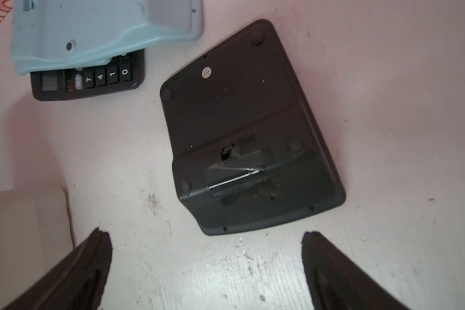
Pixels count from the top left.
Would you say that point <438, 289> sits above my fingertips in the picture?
no

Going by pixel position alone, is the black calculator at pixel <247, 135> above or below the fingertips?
above

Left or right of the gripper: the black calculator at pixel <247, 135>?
right

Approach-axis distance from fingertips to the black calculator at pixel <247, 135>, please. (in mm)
67

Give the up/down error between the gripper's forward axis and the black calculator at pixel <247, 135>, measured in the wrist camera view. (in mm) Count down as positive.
-17

